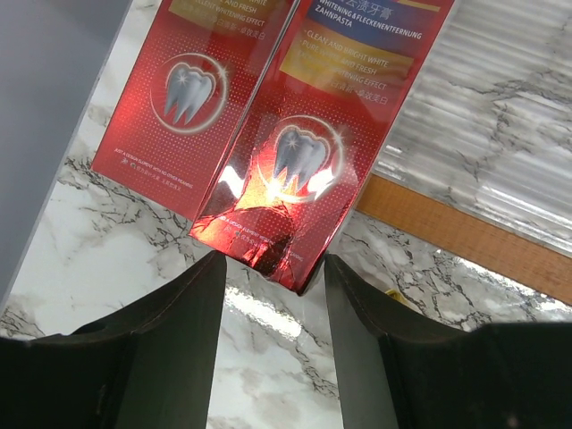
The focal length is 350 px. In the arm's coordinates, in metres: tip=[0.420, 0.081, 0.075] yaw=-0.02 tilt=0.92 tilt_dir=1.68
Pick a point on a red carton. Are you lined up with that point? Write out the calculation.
Red carton: at (349, 60)
Spot straight below the gripper: (273, 262)
Error right in the picture ≈ 0.032 m
Error up in the picture ≈ 0.079 m
Picture right, in the arm's axes = (cos(yaw), sin(yaw)) = (cos(-0.02), sin(-0.02)) = (1.000, -0.020)
Picture up, in the arm's axes = (-sin(yaw), cos(yaw)) = (0.020, 1.000)
Move = error right · picture right + error up · picture up = 0.032 · (1.000, -0.020) + 0.079 · (0.020, 1.000) = (0.034, 0.078) m
New position = tip + move = (0.420, 0.081) + (0.034, 0.078) = (0.454, 0.159) m
Distance to move = √(0.034² + 0.078²) = 0.085 m
Lined up (within 0.02 m)? 0.085 ≥ 0.02, so no
